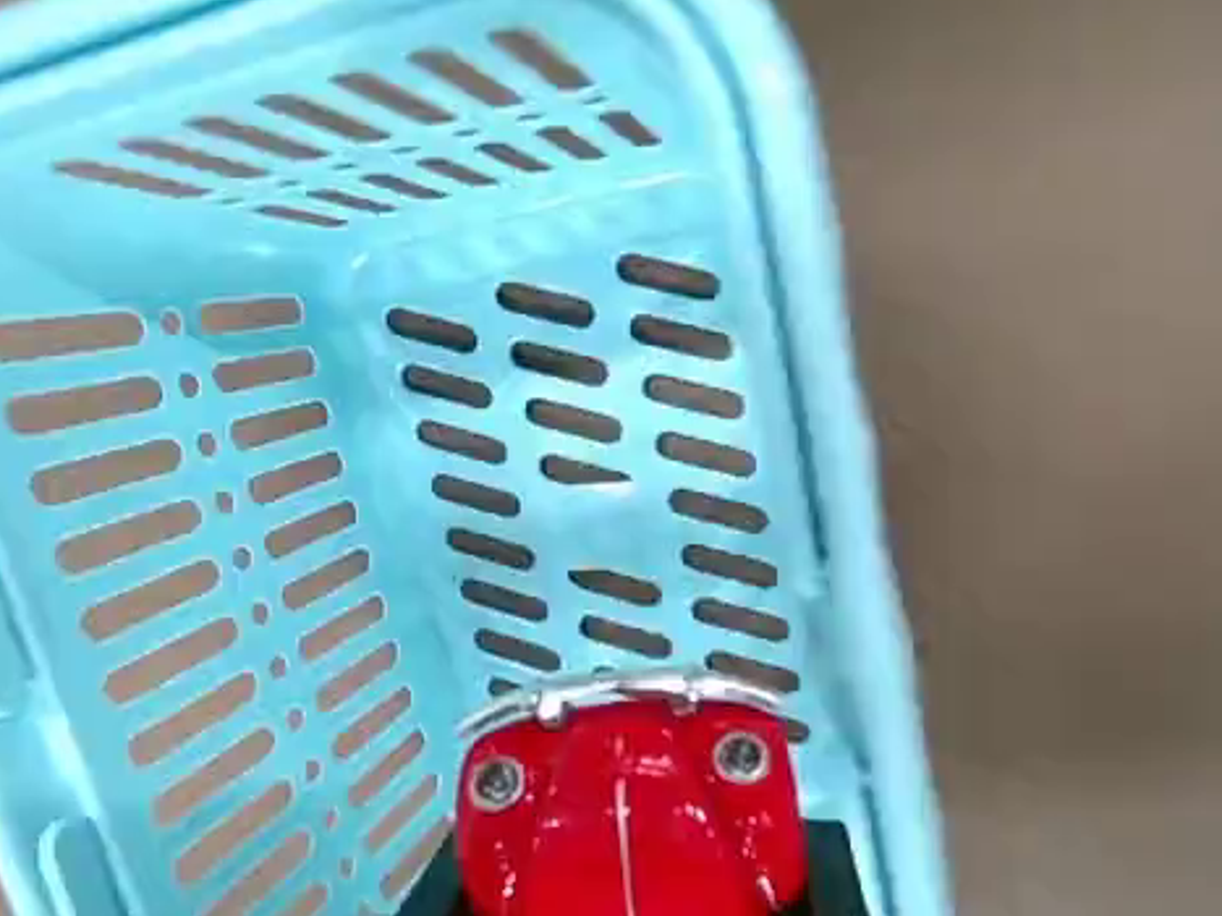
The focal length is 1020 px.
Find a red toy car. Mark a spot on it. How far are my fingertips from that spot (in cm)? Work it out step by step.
Where the fingertips would meet: at (654, 867), depth ≈ 15.6 cm
Red toy car: at (626, 810), depth ≈ 12.2 cm
Ahead = object depth - fingertip depth = 12.2 - 15.6 = -3.4 cm
Right of the fingertips ≈ -0.2 cm
Down from the fingertips ≈ -1.8 cm
Straight-line distance = √(ahead² + right² + down²) = √((-3.4)² + (-0.2)² + (-1.8)²) = 3.9 cm
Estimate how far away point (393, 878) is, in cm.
36.9
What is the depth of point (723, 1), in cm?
16.9
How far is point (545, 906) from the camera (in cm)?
11.9
